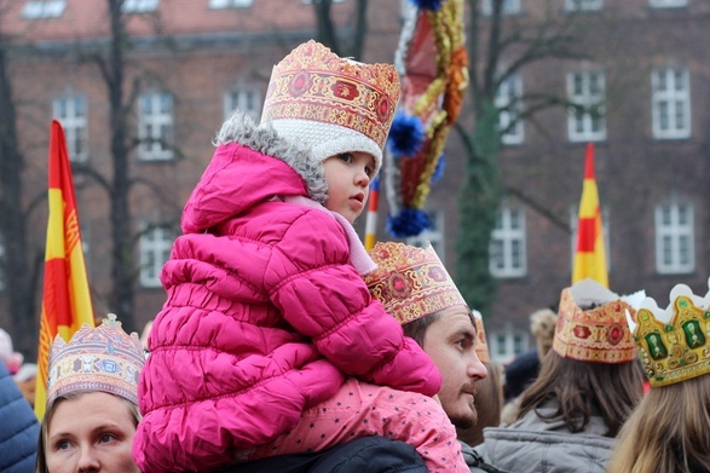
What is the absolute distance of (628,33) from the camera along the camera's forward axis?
116 ft

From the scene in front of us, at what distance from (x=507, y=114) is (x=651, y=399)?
1344 inches

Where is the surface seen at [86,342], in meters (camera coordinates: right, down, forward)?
(-0.77, 0.31, 4.05)

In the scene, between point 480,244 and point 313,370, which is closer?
point 313,370

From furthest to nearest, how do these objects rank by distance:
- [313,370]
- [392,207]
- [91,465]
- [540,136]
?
1. [540,136]
2. [392,207]
3. [91,465]
4. [313,370]

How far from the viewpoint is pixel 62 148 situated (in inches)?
214

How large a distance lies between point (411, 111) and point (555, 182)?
28333 millimetres

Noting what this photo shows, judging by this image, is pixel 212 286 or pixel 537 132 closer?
pixel 212 286

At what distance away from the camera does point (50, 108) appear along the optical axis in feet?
123

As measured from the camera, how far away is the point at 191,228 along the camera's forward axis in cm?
330

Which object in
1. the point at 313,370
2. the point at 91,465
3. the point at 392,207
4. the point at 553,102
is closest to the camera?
the point at 313,370

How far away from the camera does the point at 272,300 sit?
309 centimetres

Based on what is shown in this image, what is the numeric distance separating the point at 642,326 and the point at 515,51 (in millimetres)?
34401

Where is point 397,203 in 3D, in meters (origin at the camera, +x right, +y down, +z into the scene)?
(0.22, -0.17, 7.18)

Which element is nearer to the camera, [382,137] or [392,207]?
[382,137]

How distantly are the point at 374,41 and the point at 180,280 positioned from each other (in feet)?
115

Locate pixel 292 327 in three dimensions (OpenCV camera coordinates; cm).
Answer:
(-14, 20, 318)

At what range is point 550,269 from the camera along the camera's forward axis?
128 feet

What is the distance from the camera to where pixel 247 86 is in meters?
38.8

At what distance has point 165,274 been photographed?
3307 millimetres

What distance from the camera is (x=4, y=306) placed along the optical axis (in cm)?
3953

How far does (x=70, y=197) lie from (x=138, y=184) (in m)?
34.0

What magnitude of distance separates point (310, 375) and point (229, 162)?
0.59 metres
